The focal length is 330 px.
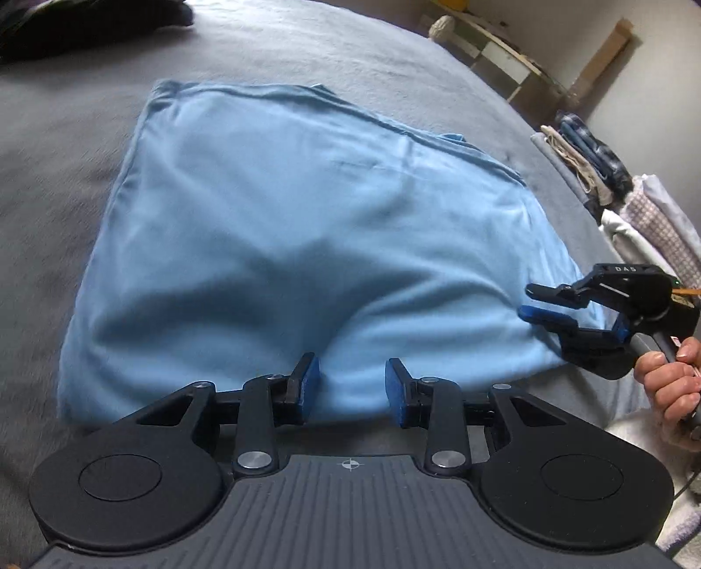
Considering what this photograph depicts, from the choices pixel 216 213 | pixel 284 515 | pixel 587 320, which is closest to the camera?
pixel 284 515

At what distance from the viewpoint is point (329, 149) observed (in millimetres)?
237

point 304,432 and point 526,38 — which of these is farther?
point 526,38

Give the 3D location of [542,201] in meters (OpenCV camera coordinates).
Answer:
(0.302, -0.140, 0.443)

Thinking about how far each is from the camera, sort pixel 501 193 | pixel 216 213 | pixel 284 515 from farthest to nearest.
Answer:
pixel 501 193
pixel 216 213
pixel 284 515

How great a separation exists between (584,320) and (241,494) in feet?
1.192

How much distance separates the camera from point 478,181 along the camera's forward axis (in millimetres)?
340

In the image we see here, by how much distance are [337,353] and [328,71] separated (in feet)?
1.201

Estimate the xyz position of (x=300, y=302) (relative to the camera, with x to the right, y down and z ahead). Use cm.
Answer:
(-2.6, 0.6, 16.7)

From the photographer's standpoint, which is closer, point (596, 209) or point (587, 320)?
point (587, 320)

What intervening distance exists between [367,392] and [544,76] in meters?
1.657

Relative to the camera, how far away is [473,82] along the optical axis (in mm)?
750

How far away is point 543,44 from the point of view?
124.1 centimetres

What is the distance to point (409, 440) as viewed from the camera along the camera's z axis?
0.159 meters

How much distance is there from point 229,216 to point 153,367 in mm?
90

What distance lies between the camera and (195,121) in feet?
0.646

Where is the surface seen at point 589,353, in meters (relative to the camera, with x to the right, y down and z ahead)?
(0.207, 0.055, 0.227)

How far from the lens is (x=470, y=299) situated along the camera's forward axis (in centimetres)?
23.1

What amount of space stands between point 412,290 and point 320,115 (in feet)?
0.585

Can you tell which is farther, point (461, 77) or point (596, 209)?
point (461, 77)

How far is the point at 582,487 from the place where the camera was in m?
0.044

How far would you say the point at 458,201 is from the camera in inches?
11.56

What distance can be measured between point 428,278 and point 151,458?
0.637 ft
